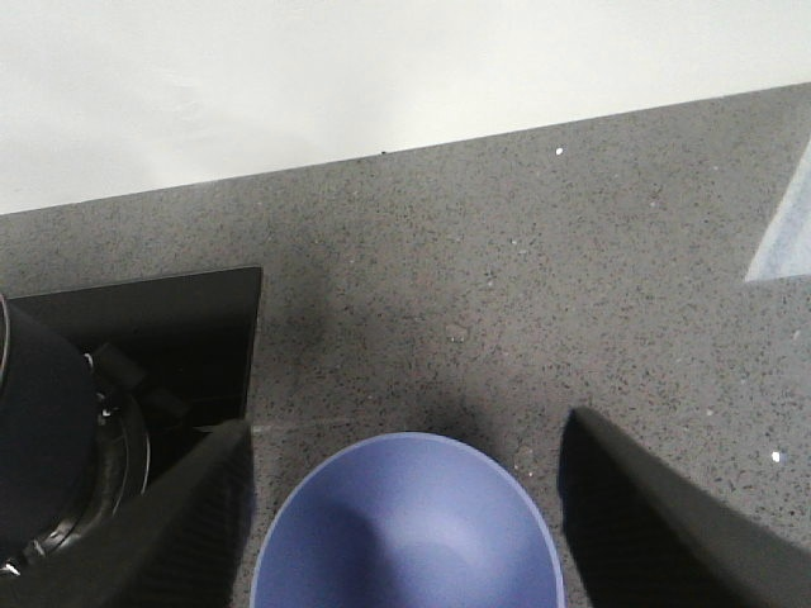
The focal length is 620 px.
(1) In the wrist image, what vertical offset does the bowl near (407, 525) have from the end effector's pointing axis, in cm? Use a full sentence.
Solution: According to the wrist camera, the bowl near (407, 525) sits relative to the claw's center line at 18.6 centimeters down.
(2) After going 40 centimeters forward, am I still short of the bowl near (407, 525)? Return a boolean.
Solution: false
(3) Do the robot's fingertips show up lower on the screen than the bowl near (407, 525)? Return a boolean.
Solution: False.
